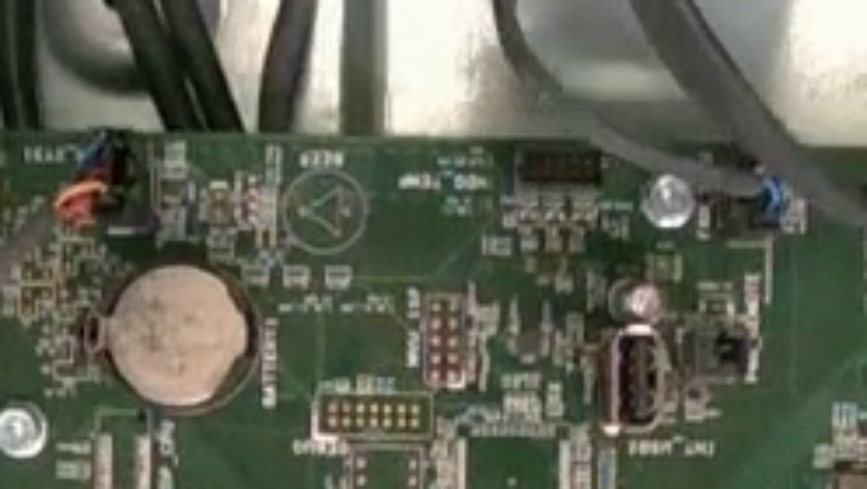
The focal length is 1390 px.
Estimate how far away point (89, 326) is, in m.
0.202
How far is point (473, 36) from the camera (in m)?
0.219
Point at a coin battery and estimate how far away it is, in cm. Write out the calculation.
Location: (173, 337)
Opposite edges: (127, 284), (228, 385)
Apparent span = √((228 − 127)² + (385 − 284)²) = 143 px
Actual span ≈ 2.1 cm
Depth = focal length × actual span / apparent span = 1390 × 2.1 / 143 = 20.4 cm
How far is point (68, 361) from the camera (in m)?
0.203
